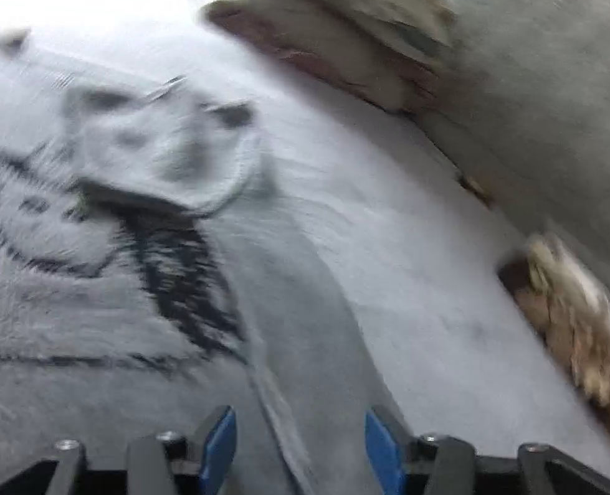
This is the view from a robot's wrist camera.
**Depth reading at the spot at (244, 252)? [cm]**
25.3

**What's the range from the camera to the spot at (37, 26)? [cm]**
38.6

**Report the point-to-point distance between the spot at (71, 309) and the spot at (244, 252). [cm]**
10.8

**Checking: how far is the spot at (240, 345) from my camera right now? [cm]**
20.1

